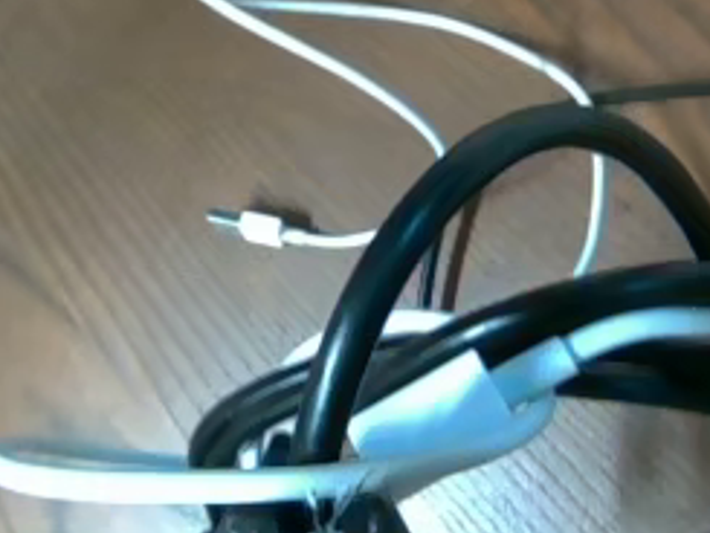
Input: distance from the point at (56, 418) to the point at (36, 262)?
(1) 0.063 m
(2) 0.034 m
Output: 1
Input: dist the point at (398, 409) to the point at (181, 137)?
(1) 0.263 m
(2) 0.568 m
Output: 1
Input: Distance between the point at (71, 218) and the point at (79, 10) please
(1) 0.156 m
(2) 0.087 m
Output: 2
Input: Compute the depth of the point at (79, 10) in camera coordinates.
(1) 0.223 m
(2) 0.377 m
(3) 0.132 m
(4) 0.636 m
Output: 2
Input: Judge whether the point at (71, 218) lies more than 0.2 m away from the camera.
(1) No
(2) Yes
Output: 2
Input: Is it more than 0.2 m from the camera to the point at (398, 409)?
(1) Yes
(2) No
Output: 2
Input: Guess how far the point at (10, 493) is from the lens.
(1) 0.580 m
(2) 0.365 m
(3) 0.229 m
Output: 2
